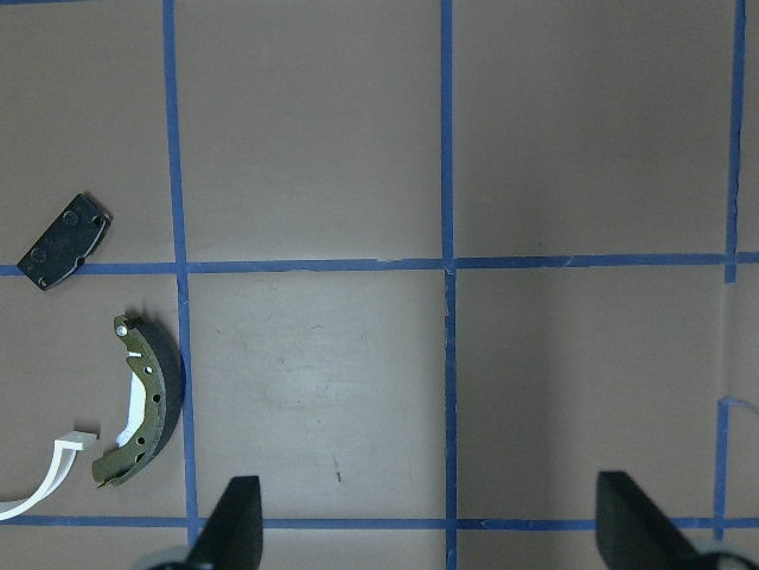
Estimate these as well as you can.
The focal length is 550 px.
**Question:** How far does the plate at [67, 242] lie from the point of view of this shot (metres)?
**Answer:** Maybe 0.483 m.

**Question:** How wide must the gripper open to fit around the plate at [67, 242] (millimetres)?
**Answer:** Probably around 41 mm.

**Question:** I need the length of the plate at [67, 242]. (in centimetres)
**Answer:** About 9.2 cm, I think.

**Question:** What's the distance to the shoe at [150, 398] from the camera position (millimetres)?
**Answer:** It's about 480 mm away.

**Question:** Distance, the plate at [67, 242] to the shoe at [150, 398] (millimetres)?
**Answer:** Estimated: 155 mm.

